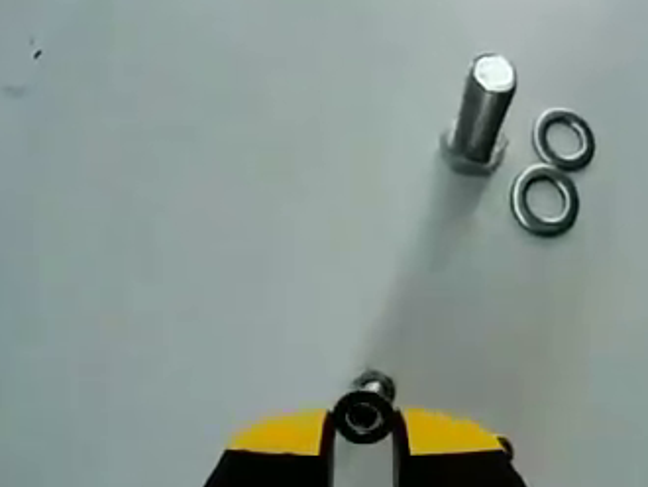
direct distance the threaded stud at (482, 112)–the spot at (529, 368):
5 in
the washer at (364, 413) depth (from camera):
4 in
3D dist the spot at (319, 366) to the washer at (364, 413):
3 in
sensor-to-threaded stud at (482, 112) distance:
6 in
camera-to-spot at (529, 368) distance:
7 in
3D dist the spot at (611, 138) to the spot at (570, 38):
3 in
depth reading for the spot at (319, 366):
7 in
